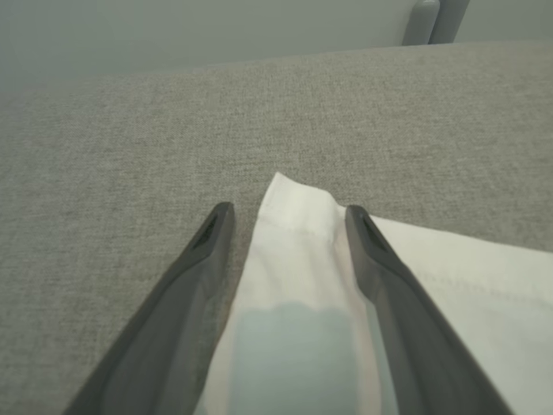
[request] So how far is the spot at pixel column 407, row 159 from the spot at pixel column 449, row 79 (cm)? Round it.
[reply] 6 centimeters.
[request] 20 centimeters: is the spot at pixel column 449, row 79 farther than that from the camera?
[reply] No.
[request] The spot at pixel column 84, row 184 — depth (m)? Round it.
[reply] 0.11 meters.
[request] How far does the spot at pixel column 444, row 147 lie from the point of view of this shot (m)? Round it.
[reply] 0.10 meters.
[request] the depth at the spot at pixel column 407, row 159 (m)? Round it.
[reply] 0.10 meters.
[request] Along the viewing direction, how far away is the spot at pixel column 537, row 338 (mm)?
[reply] 73 millimeters.
